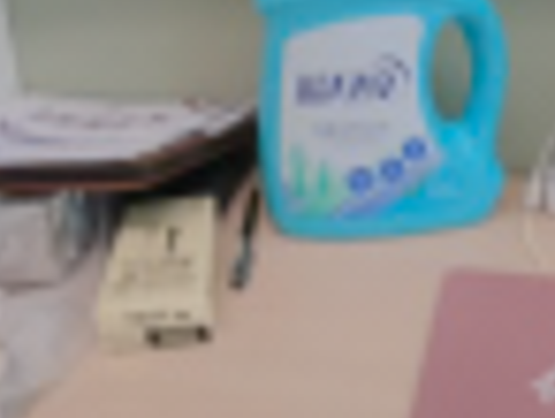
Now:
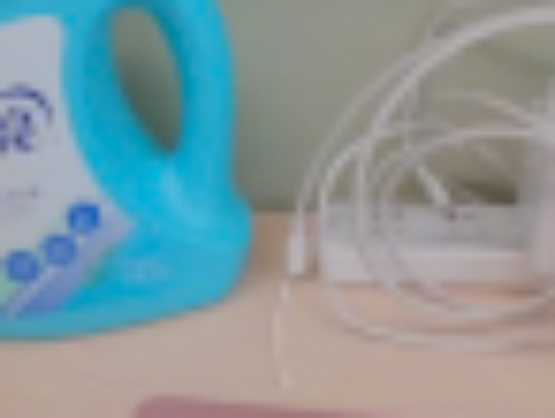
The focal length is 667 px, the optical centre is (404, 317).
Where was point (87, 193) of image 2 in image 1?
[419, 133]
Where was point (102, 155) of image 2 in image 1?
[429, 111]
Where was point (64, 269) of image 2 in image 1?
[391, 184]
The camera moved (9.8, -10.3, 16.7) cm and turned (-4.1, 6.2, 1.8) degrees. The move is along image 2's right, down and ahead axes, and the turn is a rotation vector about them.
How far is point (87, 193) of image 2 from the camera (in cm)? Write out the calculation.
In image 1: (419, 133)
Lens distortion: too large to triangulate
Estimated depth: about 26.9 cm
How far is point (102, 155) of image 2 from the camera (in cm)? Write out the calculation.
In image 1: (429, 111)
Lens distortion: too large to triangulate
Estimated depth: about 26.7 cm
